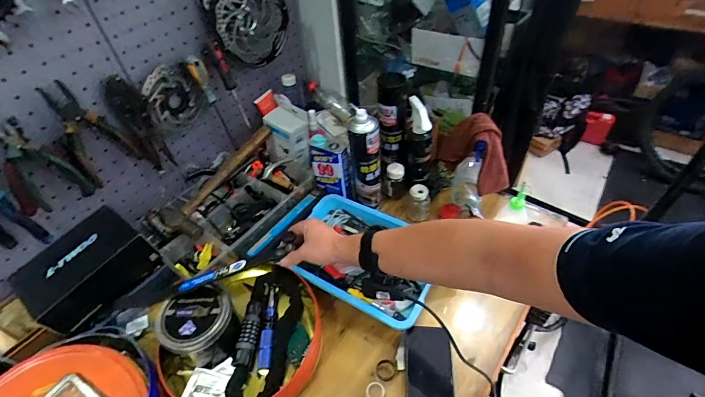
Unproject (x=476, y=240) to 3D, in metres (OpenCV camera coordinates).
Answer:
(0.130, 0.044, 0.386)

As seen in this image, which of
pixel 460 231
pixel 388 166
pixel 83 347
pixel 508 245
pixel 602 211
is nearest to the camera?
pixel 508 245

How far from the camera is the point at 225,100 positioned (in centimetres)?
87.2

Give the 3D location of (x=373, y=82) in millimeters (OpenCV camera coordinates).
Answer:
(62, -341, 1079)

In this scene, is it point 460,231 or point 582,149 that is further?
point 582,149

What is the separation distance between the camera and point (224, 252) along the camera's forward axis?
2.554ft

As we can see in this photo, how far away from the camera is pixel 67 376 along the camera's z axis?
583 mm

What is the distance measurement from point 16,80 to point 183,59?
0.28 m

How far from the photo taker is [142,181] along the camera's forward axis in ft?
2.65

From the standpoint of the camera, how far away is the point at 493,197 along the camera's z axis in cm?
90.5

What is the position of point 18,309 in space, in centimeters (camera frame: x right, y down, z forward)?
(-58.7, 19.5, 64.5)

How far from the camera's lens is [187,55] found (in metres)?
0.76

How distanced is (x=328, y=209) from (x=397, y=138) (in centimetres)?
23.8

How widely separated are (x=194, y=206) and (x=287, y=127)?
288mm

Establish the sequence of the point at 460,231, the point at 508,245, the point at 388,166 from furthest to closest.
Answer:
the point at 388,166 > the point at 460,231 > the point at 508,245

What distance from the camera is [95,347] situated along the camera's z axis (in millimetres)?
607

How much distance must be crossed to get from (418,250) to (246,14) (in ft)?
2.11

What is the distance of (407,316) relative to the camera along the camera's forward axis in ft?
2.25

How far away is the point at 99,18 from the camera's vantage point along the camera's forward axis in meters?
0.63

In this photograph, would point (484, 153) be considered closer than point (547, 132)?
Yes

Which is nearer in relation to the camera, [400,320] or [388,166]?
[400,320]

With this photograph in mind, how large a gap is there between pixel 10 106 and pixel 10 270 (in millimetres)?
308

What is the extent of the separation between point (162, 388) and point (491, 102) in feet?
3.89
